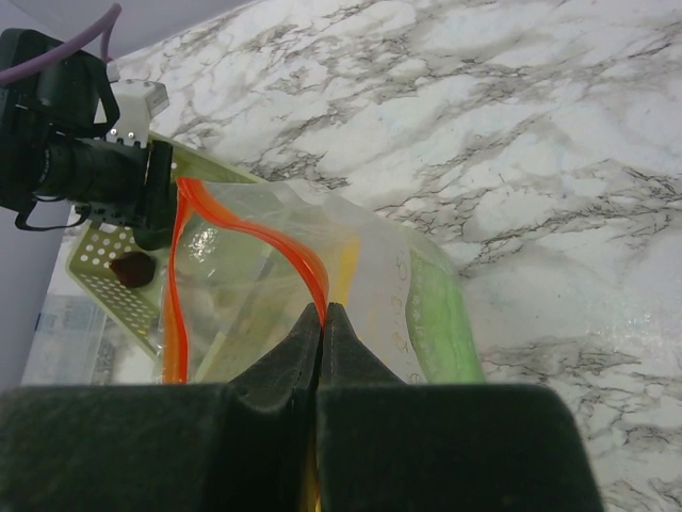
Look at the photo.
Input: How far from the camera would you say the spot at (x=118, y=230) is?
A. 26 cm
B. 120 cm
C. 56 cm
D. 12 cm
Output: C
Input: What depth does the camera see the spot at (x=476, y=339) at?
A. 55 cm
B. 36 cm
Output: B
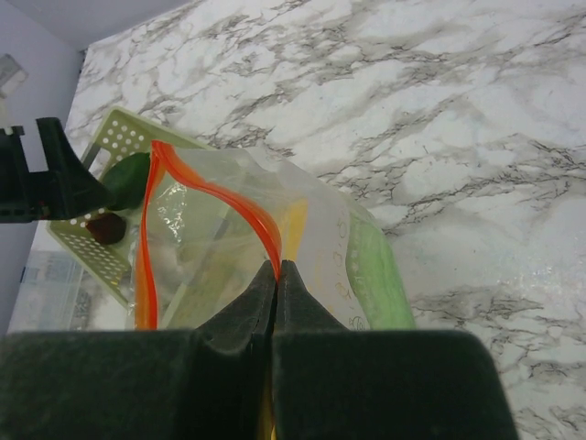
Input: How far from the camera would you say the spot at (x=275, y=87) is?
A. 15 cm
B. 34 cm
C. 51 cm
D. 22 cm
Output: C
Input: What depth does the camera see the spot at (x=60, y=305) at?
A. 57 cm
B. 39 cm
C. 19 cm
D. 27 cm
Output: A
